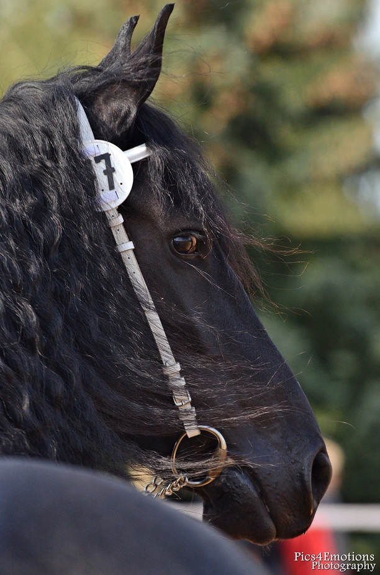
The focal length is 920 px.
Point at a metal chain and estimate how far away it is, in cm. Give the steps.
Pixel: (164, 487)
Edge pixels: (144, 491), (188, 480)
Apparent size = √((188 - 144)² + (491 - 480)²) = 45 px
Physical size ≈ 6.2 cm
Distance from the camera = focal length × physical size / apparent size = 920 × 6.2 / 45 = 126.8 cm
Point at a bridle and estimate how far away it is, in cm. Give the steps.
Pixel: (110, 201)
Edge pixels: (76, 98), (197, 487)
Apparent size = √((197 - 76)² + (487 - 98)²) = 407 px
Physical size ≈ 53.9 cm
Distance from the camera = focal length × physical size / apparent size = 920 × 53.9 / 407 = 121.8 cm
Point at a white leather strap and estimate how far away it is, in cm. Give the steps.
Pixel: (143, 293)
Edge pixels: (76, 99), (190, 435)
Apparent size = √((190 - 76)² + (435 - 99)²) = 355 px
Physical size ≈ 46.9 cm
Distance from the camera = focal length × physical size / apparent size = 920 × 46.9 / 355 = 121.5 cm
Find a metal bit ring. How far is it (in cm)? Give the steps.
Pixel: (217, 455)
Edge pixels: (187, 485), (221, 435)
Apparent size = √((221 - 187)² + (485 - 435)²) = 60 px
Physical size ≈ 8.3 cm
Distance from the camera = focal length × physical size / apparent size = 920 × 8.3 / 60 = 127.3 cm
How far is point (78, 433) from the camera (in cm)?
111.2
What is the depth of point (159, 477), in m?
1.24
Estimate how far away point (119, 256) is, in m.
1.21
